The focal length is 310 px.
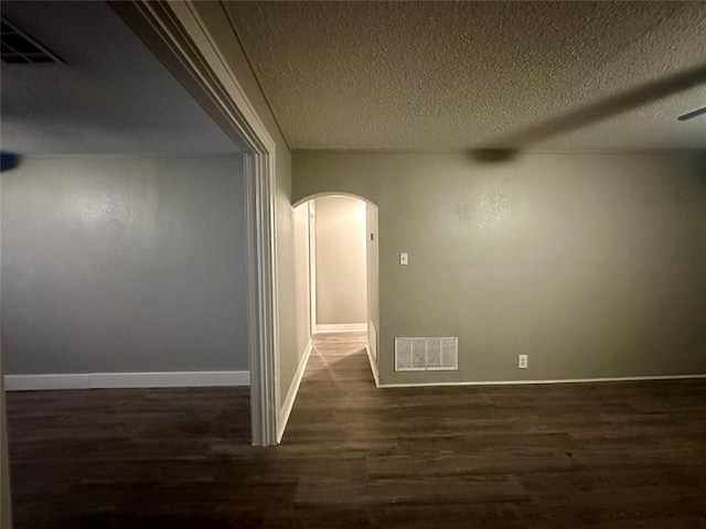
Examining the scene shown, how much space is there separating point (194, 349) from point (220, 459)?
1.33 metres

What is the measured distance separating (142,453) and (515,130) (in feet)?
11.6

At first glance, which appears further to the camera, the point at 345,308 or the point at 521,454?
the point at 345,308

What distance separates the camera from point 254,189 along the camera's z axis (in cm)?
195

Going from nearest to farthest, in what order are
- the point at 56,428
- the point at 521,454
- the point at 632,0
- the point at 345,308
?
the point at 632,0 < the point at 521,454 < the point at 56,428 < the point at 345,308

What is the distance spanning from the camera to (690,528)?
57.8 inches

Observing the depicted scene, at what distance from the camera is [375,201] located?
2.88 m

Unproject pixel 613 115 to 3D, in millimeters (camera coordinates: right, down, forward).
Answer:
(1815, -1040, 2137)

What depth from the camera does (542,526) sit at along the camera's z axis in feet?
4.87

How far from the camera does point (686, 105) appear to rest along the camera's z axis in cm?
200

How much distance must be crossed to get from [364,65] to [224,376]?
291cm

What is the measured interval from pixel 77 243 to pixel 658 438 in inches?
196

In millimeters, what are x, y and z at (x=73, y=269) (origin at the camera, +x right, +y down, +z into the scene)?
(-2648, 47, 2908)

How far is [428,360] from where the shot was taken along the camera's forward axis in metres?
2.95

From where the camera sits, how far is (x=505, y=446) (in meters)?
2.04

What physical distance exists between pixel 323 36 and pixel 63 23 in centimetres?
101

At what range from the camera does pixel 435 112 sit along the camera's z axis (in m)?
2.09

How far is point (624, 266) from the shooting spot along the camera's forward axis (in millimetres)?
2947

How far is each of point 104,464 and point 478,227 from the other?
3.33m

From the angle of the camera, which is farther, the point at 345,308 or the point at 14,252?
the point at 345,308

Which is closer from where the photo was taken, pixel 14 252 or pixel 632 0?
pixel 632 0

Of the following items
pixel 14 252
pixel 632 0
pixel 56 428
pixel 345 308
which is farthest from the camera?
pixel 345 308

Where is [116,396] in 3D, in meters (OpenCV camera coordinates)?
(-2.17, 1.21, 2.82)
